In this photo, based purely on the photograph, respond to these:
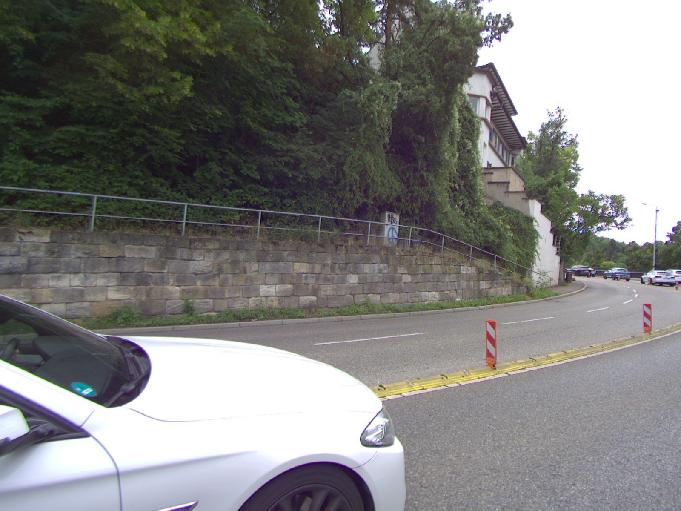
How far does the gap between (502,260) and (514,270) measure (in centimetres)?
218

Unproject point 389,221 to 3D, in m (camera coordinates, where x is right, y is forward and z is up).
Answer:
(1.69, 14.60, 1.14)

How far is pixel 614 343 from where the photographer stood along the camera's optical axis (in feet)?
27.0

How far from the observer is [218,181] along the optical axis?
1258 centimetres

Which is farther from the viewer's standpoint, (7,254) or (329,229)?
(329,229)

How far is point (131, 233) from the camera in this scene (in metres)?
9.65

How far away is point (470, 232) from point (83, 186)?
1567 cm

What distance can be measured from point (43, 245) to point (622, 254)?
80.4 m

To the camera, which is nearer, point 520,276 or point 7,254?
point 7,254

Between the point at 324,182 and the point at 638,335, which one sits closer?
the point at 638,335

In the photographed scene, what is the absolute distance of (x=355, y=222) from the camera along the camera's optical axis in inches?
618

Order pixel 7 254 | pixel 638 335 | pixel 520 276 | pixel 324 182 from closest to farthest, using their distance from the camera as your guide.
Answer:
pixel 7 254
pixel 638 335
pixel 324 182
pixel 520 276

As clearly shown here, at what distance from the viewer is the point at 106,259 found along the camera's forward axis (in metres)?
9.39

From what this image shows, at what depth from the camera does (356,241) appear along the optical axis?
43.7ft

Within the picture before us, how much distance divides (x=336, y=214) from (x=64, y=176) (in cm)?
806

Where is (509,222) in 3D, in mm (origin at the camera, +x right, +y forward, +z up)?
(9743, 24184, 1839)

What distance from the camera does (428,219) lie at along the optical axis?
60.0 ft

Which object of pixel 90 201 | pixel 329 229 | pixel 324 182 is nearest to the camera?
pixel 90 201

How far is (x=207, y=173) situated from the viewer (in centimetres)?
1215

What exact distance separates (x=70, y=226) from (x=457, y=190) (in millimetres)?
16948

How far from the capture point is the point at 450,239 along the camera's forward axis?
1914cm

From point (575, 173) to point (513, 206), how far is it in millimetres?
28097

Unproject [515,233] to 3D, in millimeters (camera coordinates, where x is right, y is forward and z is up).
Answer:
(9955, 23899, 1176)
